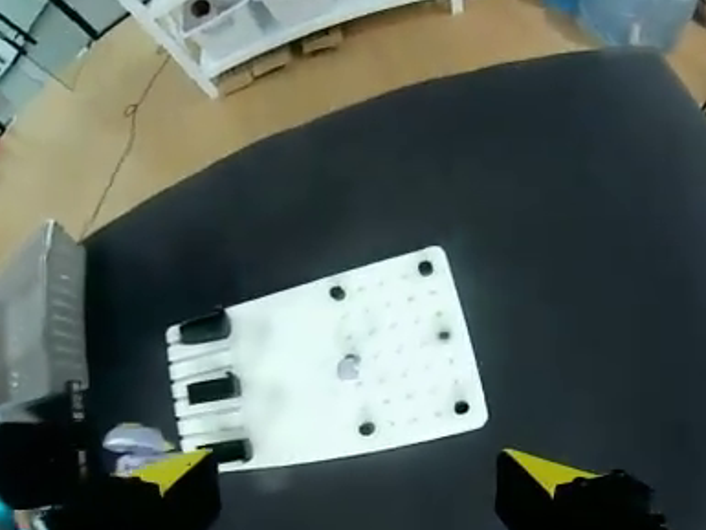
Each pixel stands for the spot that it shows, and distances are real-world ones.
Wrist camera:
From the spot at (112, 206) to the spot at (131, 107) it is 672 mm.
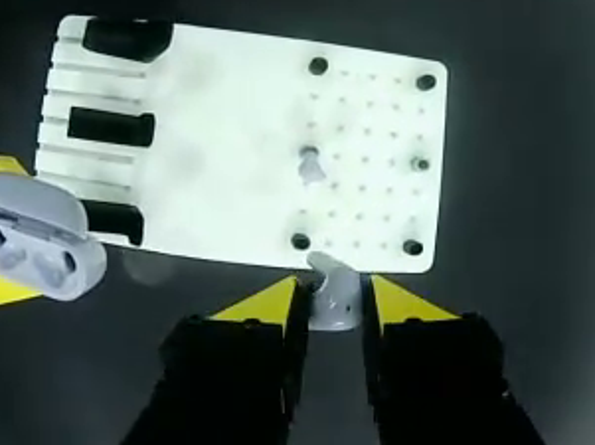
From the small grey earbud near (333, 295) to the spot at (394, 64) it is 225 mm.
